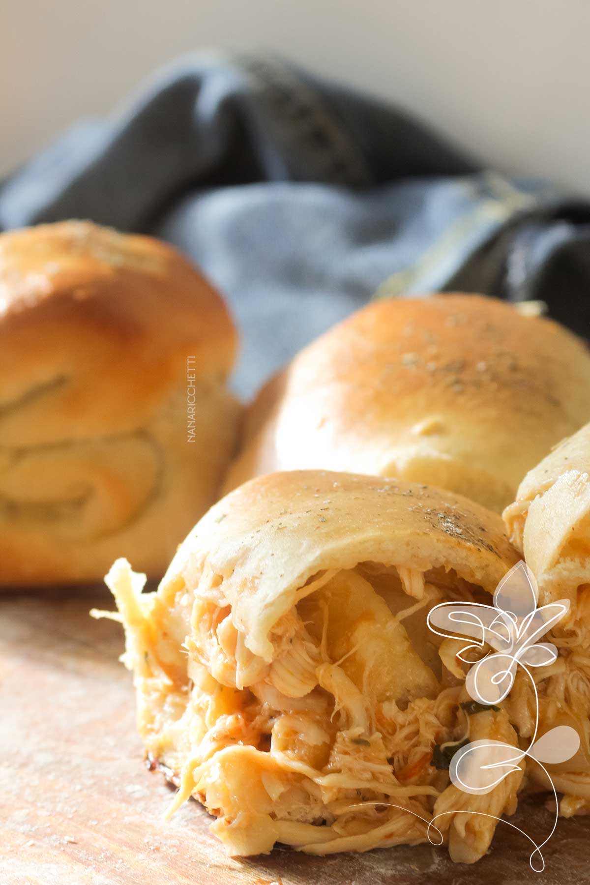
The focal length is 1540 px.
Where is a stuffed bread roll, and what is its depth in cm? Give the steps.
Position in the image: (318, 662)
Opposite edges: (304, 474), (329, 849)
Apparent span = √((329 − 304)² + (849 − 474)²) = 376 px
True span ≈ 6.8 cm
Distance = focal length × true span / apparent span = 1540 × 6.8 / 376 = 27.9 cm
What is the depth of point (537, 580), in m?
0.273
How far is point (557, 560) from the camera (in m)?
0.270
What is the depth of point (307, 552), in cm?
26.9
